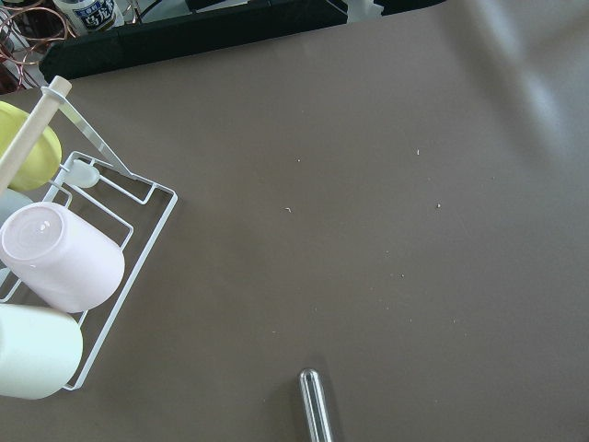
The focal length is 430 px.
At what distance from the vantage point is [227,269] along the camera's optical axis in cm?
47.8

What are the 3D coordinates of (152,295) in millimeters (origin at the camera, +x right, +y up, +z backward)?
(-156, -78, -467)

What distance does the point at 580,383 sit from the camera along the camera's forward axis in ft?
1.501

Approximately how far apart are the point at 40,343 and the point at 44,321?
2.0 centimetres

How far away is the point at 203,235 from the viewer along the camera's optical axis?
1.601 ft

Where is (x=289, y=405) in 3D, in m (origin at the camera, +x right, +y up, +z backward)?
(-0.006, -0.187, -0.441)

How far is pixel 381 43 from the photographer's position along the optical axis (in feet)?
1.874

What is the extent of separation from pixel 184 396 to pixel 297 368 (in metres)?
0.119

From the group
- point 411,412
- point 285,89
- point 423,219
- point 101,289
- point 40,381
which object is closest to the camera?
point 40,381

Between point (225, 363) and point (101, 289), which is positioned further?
point (225, 363)

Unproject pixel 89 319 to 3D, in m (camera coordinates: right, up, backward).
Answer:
(-0.218, -0.103, -0.455)

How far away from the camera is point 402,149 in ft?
1.731

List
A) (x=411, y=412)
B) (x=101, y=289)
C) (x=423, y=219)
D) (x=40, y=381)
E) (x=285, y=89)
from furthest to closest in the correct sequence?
(x=285, y=89), (x=423, y=219), (x=411, y=412), (x=101, y=289), (x=40, y=381)

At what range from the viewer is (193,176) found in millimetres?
508

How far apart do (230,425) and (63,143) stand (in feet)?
1.241

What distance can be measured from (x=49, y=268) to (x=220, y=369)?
205 millimetres

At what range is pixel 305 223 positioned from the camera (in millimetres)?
497

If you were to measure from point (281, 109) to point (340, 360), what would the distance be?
0.308 m

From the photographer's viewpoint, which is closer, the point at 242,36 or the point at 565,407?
the point at 565,407

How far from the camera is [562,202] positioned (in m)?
0.516

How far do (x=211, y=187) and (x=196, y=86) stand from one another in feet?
0.457

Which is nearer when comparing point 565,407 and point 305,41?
point 565,407

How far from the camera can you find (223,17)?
1.710ft
